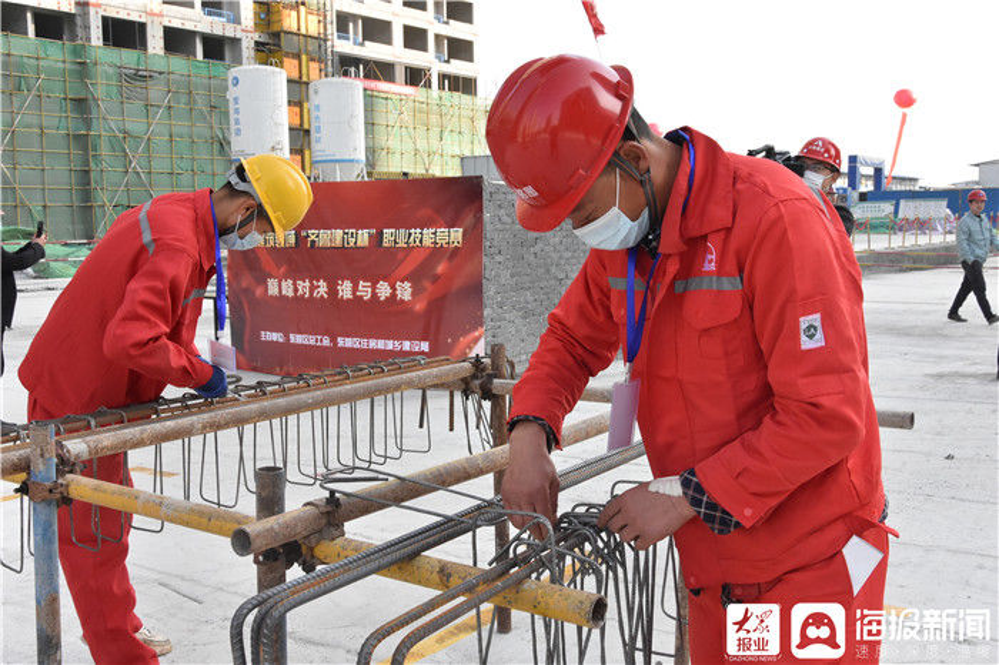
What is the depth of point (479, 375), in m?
3.648
